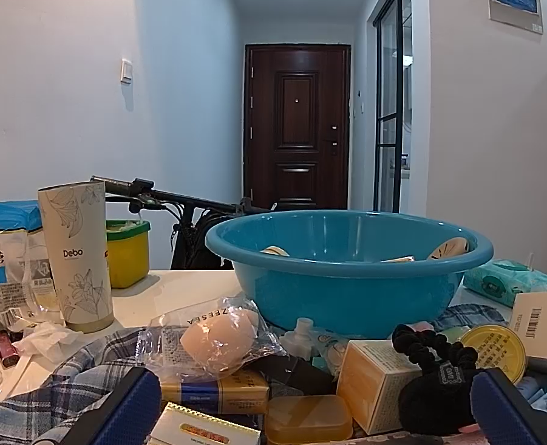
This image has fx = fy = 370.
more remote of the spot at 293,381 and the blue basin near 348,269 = The blue basin near 348,269
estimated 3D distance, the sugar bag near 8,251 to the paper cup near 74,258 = 9.8 centimetres
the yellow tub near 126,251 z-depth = 51.7 centimetres
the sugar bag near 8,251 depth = 35.8 centimetres
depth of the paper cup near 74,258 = 36.2 centimetres
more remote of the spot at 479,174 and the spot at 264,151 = The spot at 264,151
